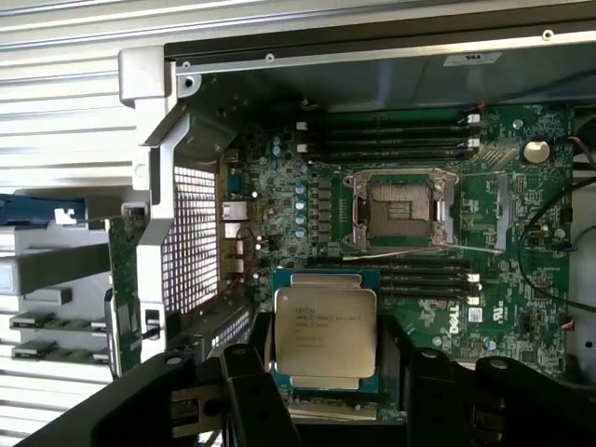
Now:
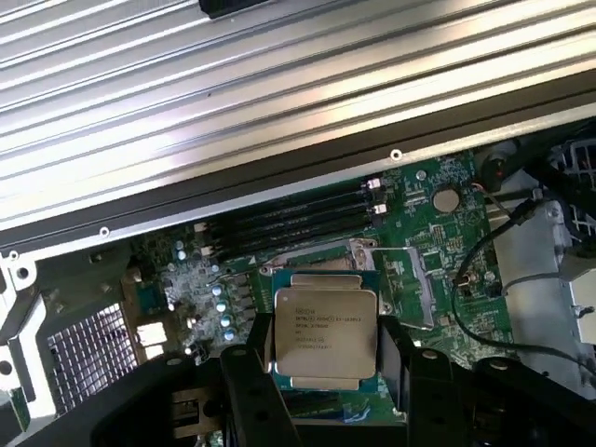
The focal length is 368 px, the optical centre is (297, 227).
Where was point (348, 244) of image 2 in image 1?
[432, 174]
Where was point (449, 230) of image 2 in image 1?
[531, 181]
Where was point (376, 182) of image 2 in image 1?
[477, 117]
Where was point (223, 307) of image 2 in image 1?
[301, 206]
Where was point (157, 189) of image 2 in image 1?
[327, 29]
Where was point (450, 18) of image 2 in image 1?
out of view
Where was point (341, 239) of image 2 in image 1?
[426, 168]
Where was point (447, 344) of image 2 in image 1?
[501, 288]
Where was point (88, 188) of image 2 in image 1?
hidden
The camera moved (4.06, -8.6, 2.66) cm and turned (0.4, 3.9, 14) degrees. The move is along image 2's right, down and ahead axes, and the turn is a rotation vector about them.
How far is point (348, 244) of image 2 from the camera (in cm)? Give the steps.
Same point in image 1: (432, 174)
Lens distortion: small
Without the rotation = (432, 174) rotated by (-0.4, -3.9, -14) degrees = (388, 150)
Shift in y = 150 - 244 = -94 px
Pixels from centre = 150 - 227 = -77 px
Depth = (focal length * move down - pixels from centre * move ahead) / shift = (368 * (-8.6) - (-77) * 2.66) / (-94) = (-3164.8 - (-204.82)) / (-94) = -2959.98 / (-94) = 31.5 cm
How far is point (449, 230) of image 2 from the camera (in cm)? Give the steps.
Same point in image 1: (531, 181)
Lens distortion: small
Without the rotation = (531, 181) rotated by (-0.4, -3.9, -14) degrees = (480, 135)
Shift in y = 135 - 230 = -95 px
Pixels from centre = 135 - 227 = -92 px
Depth = (focal length * move down - pixels from centre * move ahead) / shift = (368 * (-8.6) - (-92) * 2.66) / (-95) = (-3164.8 - (-244.72)) / (-95) = -2920.08 / (-95) = 30.7 cm
